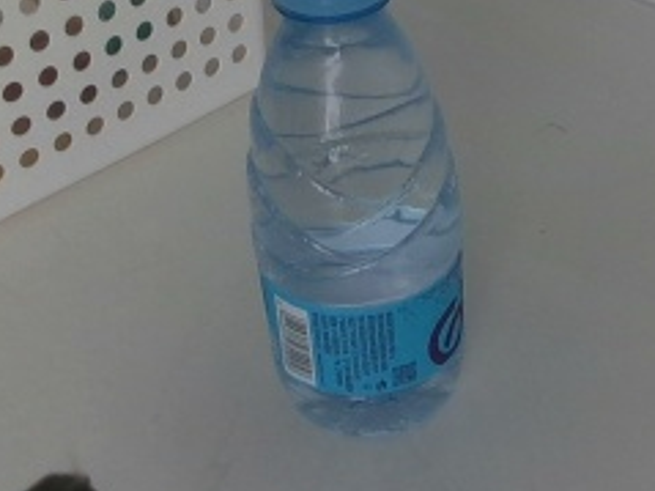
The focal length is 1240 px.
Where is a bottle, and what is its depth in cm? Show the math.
Pixel: (352, 176)
Endpoints: (251, 187), (453, 170)
Apparent size = sqrt((453 - 251)^2 + (187 - 170)^2) = 203 px
Physical size ≈ 5.8 cm
Depth = focal length * physical size / apparent size = 1240 * 5.8 / 203 = 35.4 cm
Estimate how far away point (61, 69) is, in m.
0.487
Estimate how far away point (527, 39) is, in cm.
61.1
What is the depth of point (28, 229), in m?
0.500
